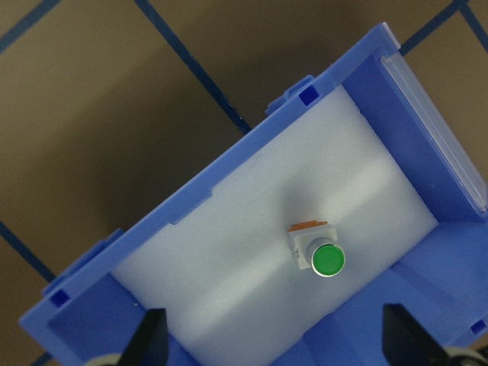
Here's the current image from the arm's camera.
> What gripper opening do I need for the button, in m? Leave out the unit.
0.029
